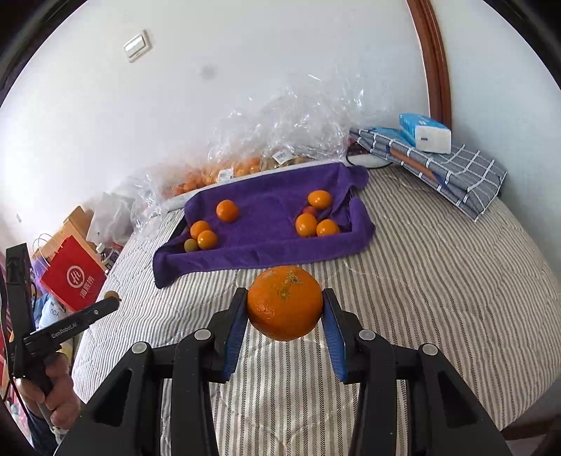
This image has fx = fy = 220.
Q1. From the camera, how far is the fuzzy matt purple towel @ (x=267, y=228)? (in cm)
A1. Approximately 35.6 cm.

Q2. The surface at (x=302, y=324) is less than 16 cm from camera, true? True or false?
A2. true

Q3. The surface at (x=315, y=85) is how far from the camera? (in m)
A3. Somewhere near 0.346 m.

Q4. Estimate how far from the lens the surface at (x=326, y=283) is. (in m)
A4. 0.254 m or so.

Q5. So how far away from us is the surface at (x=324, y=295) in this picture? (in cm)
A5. Depth: 11.2 cm.

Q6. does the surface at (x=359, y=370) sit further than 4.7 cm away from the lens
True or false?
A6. true

